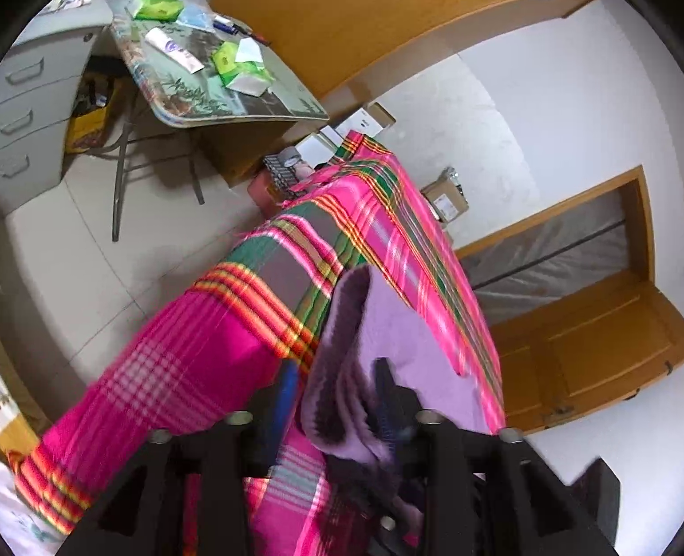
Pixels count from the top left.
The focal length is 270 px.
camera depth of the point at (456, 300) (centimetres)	54.2
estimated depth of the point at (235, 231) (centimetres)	106.4
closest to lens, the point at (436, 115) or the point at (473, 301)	point at (473, 301)
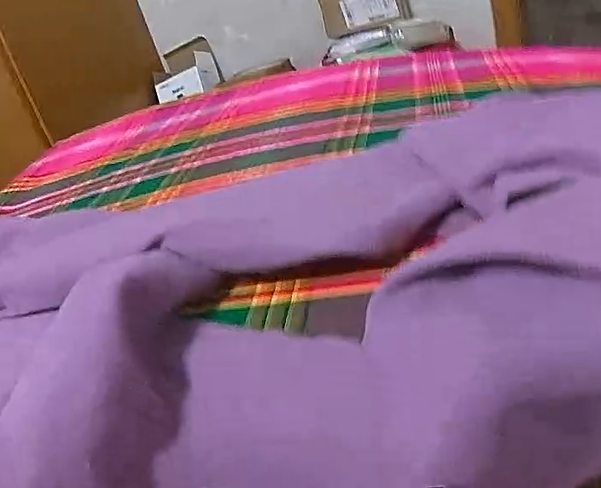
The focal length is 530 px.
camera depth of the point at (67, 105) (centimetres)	115.6
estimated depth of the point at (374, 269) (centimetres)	25.4
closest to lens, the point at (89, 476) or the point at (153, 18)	point at (89, 476)
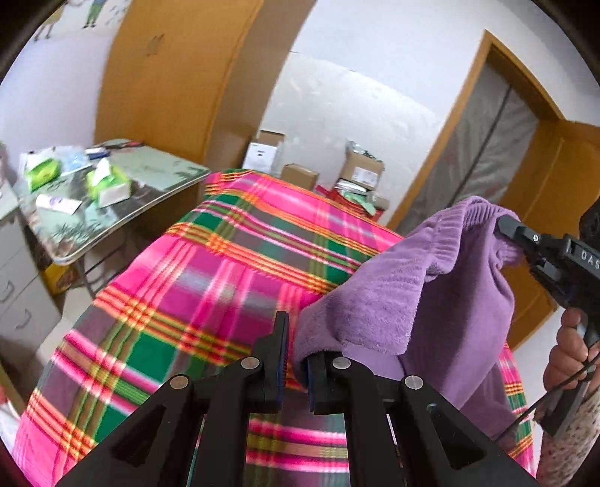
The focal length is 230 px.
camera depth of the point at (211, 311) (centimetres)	21.4
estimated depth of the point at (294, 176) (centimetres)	107.8
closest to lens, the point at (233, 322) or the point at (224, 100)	point at (233, 322)
